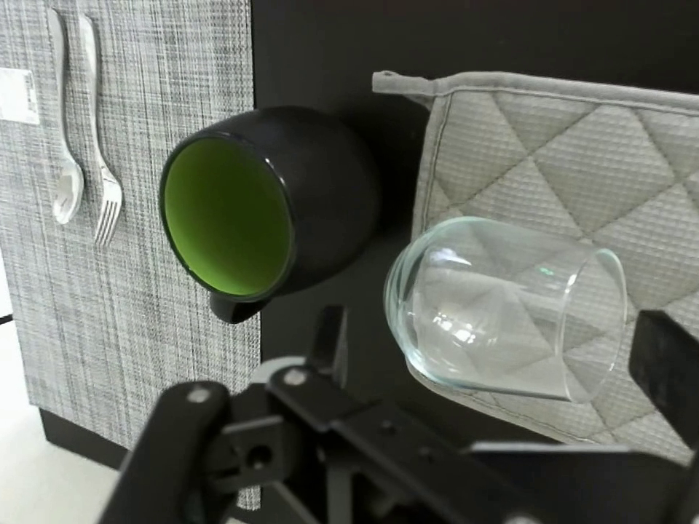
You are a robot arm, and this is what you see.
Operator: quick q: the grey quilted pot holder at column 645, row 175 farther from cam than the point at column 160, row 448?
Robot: Yes.
